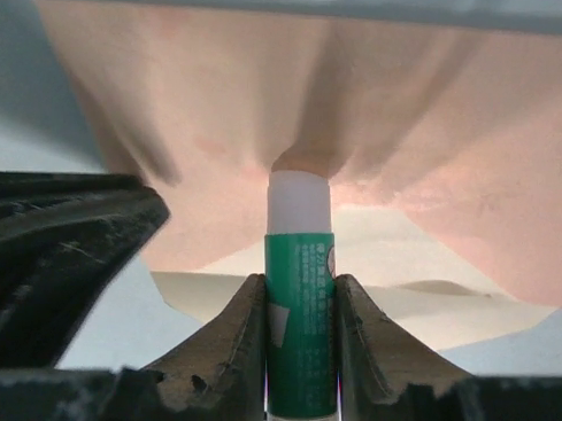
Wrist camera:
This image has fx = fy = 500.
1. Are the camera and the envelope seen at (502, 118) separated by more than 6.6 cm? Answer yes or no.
yes
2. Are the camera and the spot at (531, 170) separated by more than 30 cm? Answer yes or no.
no
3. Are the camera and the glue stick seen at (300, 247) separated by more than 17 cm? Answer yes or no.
no
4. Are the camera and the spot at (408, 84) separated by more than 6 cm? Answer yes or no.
yes
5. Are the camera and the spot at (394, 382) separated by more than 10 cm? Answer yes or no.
no
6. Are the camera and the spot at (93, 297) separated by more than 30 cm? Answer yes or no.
no
